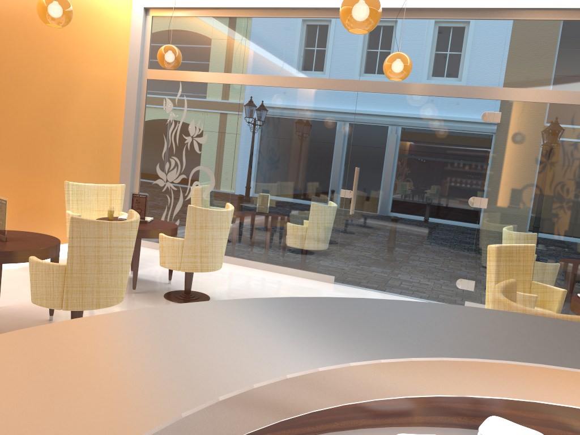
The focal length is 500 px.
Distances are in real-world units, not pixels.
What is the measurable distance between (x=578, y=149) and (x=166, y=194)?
536 cm

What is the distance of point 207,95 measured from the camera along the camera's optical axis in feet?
23.3

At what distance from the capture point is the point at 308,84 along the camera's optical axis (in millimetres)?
6561

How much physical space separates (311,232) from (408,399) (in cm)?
527

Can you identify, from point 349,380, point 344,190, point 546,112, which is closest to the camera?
point 349,380

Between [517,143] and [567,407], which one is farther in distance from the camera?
[517,143]

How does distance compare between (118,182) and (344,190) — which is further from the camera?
(118,182)

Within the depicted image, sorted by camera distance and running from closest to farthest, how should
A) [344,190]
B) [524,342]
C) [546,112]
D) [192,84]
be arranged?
[524,342] → [546,112] → [344,190] → [192,84]

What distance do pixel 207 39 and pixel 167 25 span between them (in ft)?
2.28

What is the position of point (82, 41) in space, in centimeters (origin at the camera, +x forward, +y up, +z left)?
(655, 229, 270)

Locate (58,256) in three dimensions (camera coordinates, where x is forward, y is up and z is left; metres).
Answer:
(4.13, -0.32, 1.91)

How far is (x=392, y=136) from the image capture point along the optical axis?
6.24m

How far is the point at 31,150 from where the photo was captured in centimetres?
604

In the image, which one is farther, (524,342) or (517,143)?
(517,143)

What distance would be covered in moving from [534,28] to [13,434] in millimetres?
6299

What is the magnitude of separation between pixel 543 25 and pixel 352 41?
7.13 feet

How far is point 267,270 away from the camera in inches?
273

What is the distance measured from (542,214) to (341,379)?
5378 mm

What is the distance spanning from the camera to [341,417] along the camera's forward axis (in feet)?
4.48

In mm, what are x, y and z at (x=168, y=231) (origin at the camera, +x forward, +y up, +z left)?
(5344, -154, 1293)

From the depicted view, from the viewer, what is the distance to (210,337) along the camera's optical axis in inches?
46.7

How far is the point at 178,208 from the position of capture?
24.2 ft

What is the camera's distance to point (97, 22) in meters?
6.74
